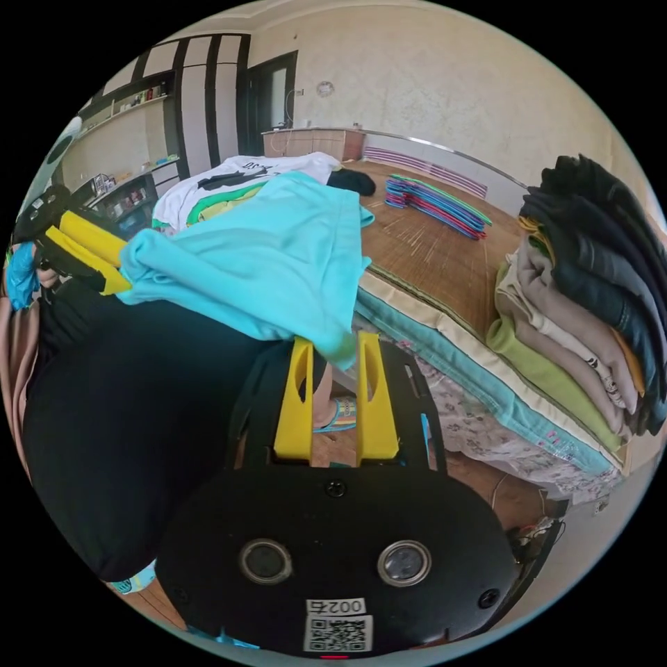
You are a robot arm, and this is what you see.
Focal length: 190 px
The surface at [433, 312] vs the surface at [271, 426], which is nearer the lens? The surface at [271, 426] is closest.
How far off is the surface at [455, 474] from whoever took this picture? Depth: 0.629m.
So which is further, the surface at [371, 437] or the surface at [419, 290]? I think the surface at [419, 290].
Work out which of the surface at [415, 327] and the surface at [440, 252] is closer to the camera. The surface at [415, 327] is closest.
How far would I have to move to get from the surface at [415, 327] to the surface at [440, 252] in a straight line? Just about 0.270m.
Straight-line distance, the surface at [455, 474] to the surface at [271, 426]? Roughly 0.979m.
